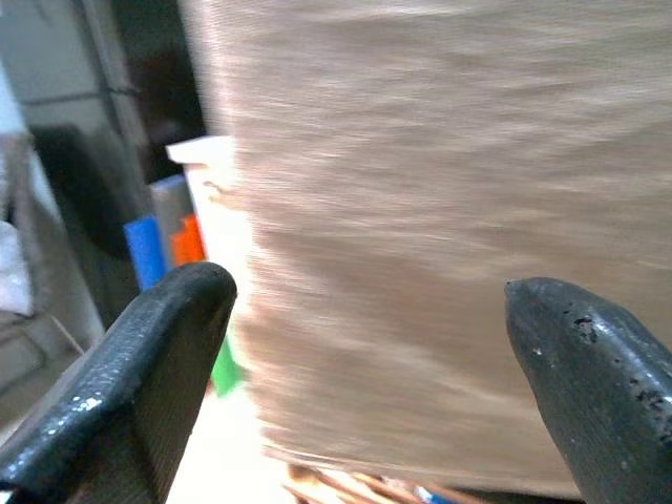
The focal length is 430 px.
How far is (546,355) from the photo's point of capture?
81mm

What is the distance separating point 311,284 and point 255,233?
0.152 feet

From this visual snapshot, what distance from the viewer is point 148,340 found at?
0.07 meters

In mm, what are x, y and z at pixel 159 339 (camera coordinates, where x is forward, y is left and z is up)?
(67, 28, -15)

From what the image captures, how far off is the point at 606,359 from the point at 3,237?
137.8 cm

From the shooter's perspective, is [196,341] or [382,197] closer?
[196,341]

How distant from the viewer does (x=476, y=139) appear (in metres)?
0.19

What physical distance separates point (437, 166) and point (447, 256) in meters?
0.05

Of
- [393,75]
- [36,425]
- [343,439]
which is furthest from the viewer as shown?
[343,439]

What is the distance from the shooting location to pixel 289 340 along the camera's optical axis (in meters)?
0.28

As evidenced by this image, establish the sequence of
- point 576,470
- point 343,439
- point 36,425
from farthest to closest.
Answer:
1. point 343,439
2. point 576,470
3. point 36,425

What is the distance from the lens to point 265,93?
0.22m

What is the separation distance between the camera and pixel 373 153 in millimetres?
212

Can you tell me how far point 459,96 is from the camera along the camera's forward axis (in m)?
0.19

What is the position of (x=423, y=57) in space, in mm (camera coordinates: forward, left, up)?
(187, -39, 84)

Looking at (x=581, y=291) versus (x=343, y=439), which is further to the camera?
(x=343, y=439)

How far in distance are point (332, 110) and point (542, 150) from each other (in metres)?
0.10

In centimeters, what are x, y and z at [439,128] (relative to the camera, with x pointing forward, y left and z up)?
(19.7, -4.9, 5.5)

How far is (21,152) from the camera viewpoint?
1135 millimetres

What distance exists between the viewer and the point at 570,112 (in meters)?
0.18

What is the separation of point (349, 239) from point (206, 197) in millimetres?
875

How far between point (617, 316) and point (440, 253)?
0.491 feet

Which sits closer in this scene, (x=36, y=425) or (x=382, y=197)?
(x=36, y=425)
